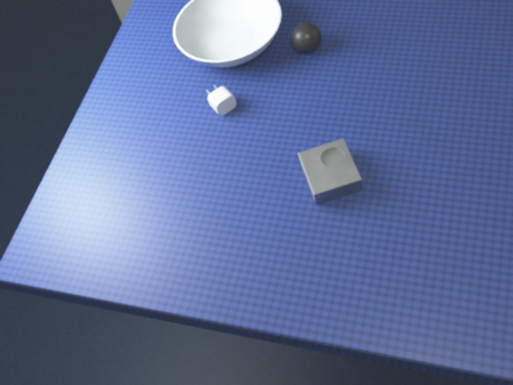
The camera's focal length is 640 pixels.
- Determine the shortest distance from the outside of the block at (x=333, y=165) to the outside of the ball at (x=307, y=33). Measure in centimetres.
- 17.1 centimetres
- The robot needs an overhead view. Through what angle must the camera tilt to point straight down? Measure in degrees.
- 35 deg
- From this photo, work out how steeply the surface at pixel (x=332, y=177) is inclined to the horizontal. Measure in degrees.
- 0 deg
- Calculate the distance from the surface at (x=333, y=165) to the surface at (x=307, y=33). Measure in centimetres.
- 21.7 centimetres
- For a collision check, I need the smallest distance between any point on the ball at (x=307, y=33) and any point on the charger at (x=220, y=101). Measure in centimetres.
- 11.6 centimetres
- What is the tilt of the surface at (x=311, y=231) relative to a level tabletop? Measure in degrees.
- 0 deg
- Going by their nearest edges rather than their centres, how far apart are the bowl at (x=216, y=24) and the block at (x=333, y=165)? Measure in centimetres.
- 17.4 centimetres
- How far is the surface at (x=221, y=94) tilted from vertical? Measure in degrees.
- 89 deg
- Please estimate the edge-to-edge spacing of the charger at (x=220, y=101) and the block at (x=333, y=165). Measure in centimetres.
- 13.9 centimetres
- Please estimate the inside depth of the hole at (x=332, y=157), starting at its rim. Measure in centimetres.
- 0.4 centimetres
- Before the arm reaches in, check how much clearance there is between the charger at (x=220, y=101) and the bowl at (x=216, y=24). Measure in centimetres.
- 2.7 centimetres
